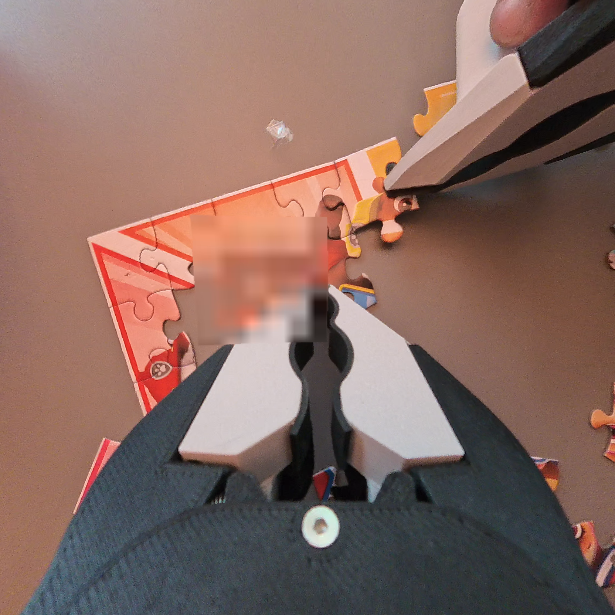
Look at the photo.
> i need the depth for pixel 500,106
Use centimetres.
9.7 centimeters
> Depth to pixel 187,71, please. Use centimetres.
16.4 centimeters
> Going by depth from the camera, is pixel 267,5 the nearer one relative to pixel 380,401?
no
